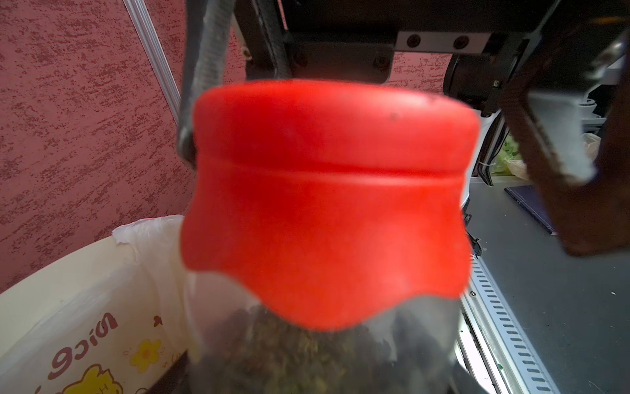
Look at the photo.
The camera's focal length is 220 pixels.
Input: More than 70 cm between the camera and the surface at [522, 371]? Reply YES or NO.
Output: NO
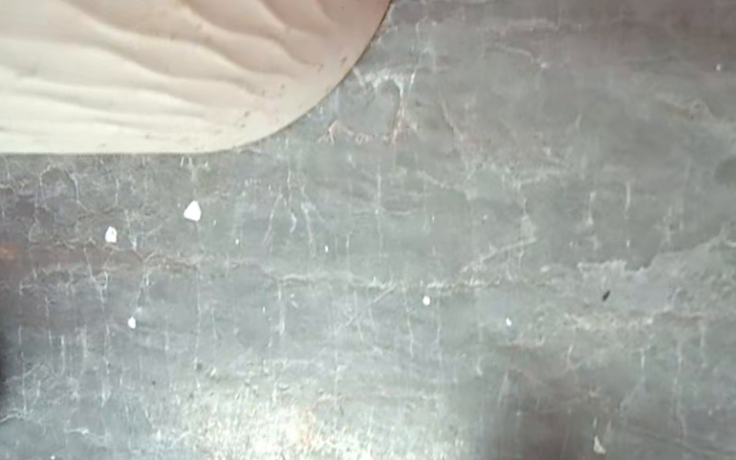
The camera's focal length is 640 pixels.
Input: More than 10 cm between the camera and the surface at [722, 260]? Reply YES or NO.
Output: YES
